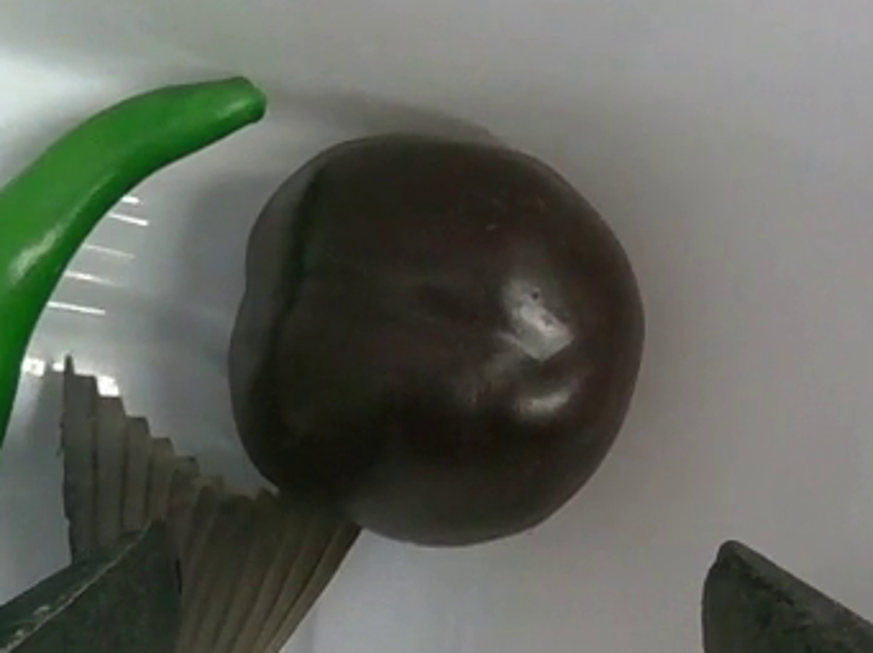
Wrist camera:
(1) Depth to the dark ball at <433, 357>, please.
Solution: 14.6 centimeters.
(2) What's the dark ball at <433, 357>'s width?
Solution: 5.7 centimeters.
